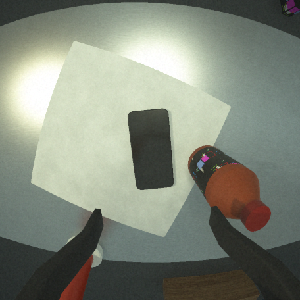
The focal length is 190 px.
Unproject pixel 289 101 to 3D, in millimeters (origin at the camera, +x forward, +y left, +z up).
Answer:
(301, -291, 102)

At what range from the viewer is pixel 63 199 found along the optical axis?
0.342m

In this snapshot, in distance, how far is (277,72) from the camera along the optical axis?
0.945 ft

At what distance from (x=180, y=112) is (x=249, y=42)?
0.200 meters

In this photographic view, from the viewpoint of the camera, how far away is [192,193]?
0.342 m

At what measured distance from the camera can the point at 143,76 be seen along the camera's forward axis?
292 millimetres

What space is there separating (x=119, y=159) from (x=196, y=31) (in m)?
0.267

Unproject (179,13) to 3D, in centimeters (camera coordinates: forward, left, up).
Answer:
(26.6, -5.0, 24.4)

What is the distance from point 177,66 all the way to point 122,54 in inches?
3.75

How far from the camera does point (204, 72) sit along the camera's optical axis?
0.292 metres

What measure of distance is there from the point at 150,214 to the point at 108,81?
25.8 centimetres

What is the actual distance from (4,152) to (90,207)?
0.755ft

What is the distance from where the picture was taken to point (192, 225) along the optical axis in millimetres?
360

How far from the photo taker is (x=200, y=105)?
30.4 cm

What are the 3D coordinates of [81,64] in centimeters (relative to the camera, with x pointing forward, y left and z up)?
(28.5, 11.9, 14.8)

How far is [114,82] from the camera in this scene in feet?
0.965

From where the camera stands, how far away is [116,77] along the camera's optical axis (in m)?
0.292
